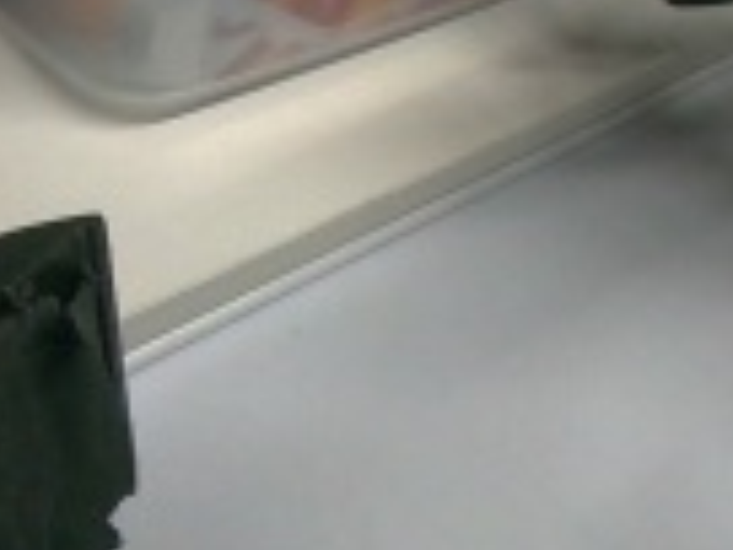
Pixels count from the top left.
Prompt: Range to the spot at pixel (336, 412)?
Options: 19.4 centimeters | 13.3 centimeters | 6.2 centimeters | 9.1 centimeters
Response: 19.4 centimeters

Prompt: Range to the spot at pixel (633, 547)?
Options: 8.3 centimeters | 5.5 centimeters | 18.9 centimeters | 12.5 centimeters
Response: 18.9 centimeters

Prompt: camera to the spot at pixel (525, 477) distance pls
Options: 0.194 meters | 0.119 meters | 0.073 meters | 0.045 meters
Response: 0.194 meters

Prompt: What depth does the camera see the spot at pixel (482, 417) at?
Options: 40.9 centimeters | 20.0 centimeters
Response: 20.0 centimeters

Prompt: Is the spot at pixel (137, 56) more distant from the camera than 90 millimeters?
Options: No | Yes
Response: Yes

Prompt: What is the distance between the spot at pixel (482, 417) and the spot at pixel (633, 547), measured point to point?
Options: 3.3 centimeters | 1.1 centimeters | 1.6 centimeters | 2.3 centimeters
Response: 3.3 centimeters

